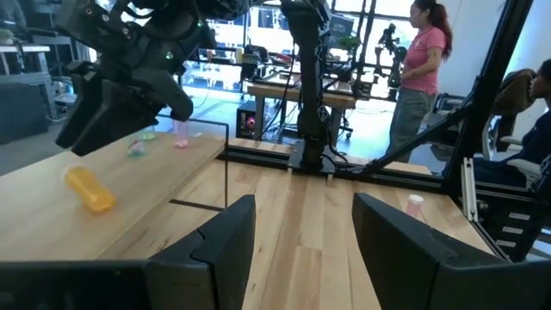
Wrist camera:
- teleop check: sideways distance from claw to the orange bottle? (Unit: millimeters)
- 224 mm left.
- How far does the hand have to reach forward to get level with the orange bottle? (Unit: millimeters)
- About 175 mm.
